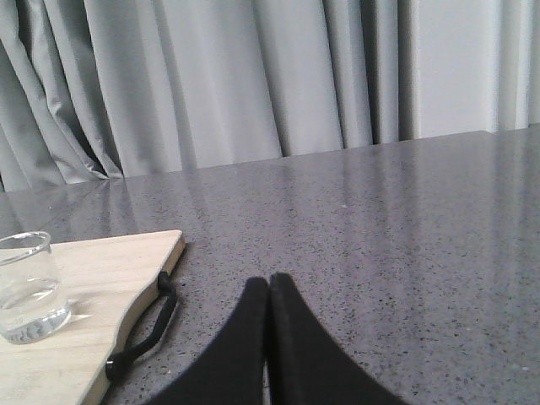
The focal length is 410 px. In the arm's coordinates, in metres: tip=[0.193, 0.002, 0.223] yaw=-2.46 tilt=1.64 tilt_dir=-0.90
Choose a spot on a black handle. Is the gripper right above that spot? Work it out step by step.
Black handle: pixel (119, 362)
Where the gripper would land: below the picture
Offset right in the picture ≈ -0.110 m
Offset up in the picture ≈ 0.109 m
Picture right, in the arm's axes = (cos(yaw), sin(yaw)) = (cos(-2.46), sin(-2.46)) = (-0.777, -0.630)
Picture up, in the arm's axes = (-sin(yaw), cos(yaw)) = (0.630, -0.777)
Move = offset right · picture right + offset up · picture up = -0.110 · (-0.777, -0.630) + 0.109 · (0.630, -0.777) = (0.154, -0.015) m
Target = tip + move = (0.193, 0.002) + (0.154, -0.015) = (0.347, -0.013) m
Distance to move = √(0.154² + (-0.015)²) = 0.155 m
Lined up (within 0.02 m)? 0.155 ≥ 0.02, so no
